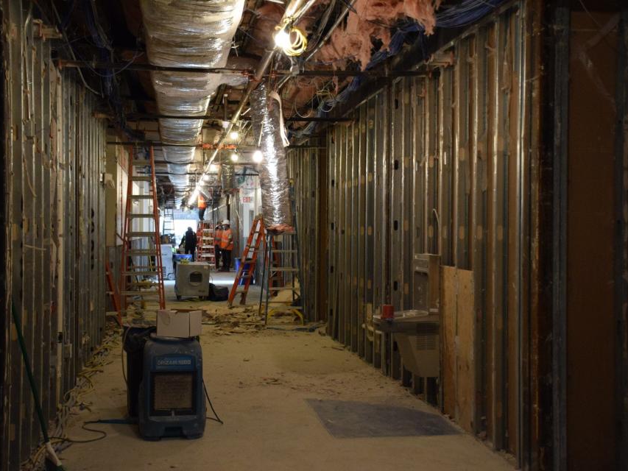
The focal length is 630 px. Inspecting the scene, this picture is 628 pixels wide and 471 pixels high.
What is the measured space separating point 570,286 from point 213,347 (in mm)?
5421

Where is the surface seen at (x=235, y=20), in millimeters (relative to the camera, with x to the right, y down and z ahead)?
(-613, -1672, 4878)

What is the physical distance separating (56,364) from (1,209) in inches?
100

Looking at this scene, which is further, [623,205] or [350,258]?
[350,258]

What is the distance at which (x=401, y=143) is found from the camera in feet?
20.8

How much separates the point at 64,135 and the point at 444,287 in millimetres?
3568

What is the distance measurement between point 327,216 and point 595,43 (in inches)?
253

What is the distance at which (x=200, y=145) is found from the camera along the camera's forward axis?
11141mm

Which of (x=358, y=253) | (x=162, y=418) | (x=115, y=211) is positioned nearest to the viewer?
(x=162, y=418)

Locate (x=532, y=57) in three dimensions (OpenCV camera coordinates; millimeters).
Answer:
(1390, -1130, 3957)

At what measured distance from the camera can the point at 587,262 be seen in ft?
12.7

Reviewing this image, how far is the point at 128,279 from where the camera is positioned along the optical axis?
41.0 ft

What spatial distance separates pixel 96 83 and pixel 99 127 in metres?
0.86

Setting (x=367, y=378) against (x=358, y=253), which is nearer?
(x=367, y=378)

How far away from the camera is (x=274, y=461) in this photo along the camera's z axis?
4.25 metres

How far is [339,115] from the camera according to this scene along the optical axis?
8.61 metres

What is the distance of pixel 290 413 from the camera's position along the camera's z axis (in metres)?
5.37

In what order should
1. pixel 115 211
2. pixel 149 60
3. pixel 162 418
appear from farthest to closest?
pixel 115 211 → pixel 149 60 → pixel 162 418

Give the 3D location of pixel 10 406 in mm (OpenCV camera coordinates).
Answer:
(-1778, 1004, 3686)

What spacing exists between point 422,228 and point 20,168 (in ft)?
11.4

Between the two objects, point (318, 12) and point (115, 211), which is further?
point (115, 211)

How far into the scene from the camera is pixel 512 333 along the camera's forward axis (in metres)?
4.29

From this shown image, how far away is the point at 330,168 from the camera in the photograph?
9217mm
